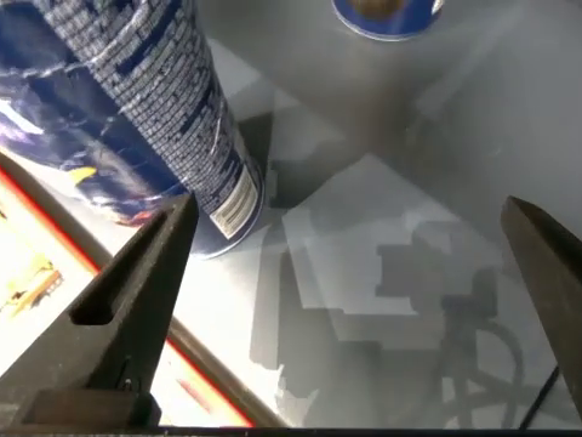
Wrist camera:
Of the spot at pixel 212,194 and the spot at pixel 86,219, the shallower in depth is the spot at pixel 212,194.
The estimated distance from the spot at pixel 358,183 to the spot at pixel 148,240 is 13.2 centimetres.
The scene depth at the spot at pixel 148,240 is 10.1 centimetres.
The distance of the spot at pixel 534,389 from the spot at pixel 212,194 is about 16.3 centimetres.
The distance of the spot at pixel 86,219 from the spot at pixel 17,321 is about 5.8 centimetres.
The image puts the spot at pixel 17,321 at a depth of 20.6 centimetres.
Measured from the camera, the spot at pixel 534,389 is 16.9 centimetres away.
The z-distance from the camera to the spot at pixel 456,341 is 17.8 centimetres.
